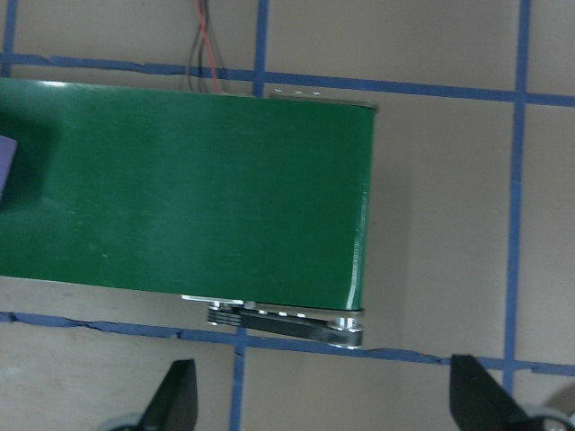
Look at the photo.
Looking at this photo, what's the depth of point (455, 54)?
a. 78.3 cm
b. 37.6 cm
b
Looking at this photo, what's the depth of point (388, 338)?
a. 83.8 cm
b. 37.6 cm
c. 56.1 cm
b
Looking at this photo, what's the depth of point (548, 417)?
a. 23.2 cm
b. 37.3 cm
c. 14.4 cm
b
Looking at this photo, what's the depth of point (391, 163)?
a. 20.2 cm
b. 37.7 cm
b
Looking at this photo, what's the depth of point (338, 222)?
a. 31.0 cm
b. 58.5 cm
a
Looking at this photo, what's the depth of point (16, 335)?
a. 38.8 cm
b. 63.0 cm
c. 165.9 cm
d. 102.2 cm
a
